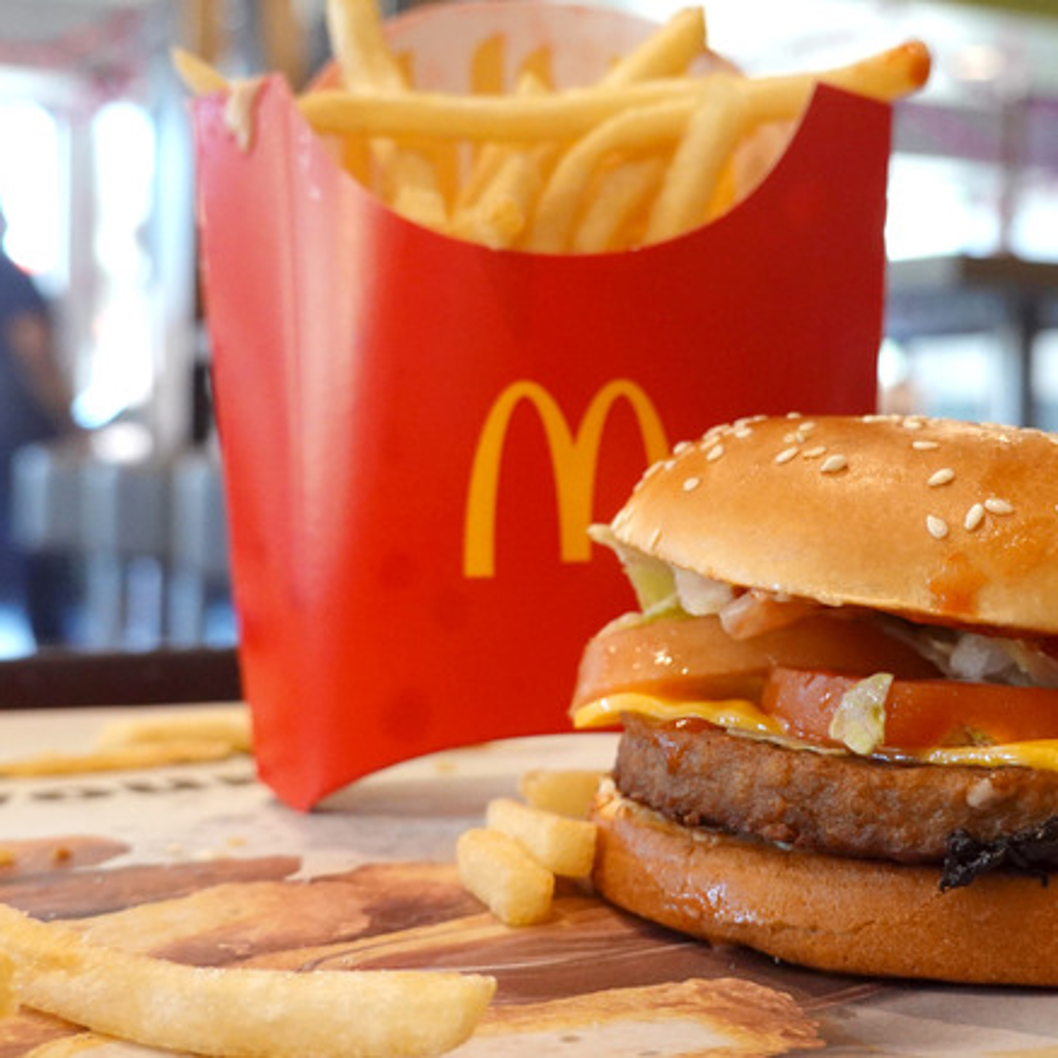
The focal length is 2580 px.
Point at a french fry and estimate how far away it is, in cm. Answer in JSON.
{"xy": [597, 100], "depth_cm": 40.7}
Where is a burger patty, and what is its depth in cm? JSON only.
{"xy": [984, 798], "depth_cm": 32.1}
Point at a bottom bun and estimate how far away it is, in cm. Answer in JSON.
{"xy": [1001, 909], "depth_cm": 32.5}
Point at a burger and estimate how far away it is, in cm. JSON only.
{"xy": [991, 706], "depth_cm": 33.3}
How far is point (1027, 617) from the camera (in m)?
0.323
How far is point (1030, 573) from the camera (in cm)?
32.4
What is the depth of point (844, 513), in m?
0.333
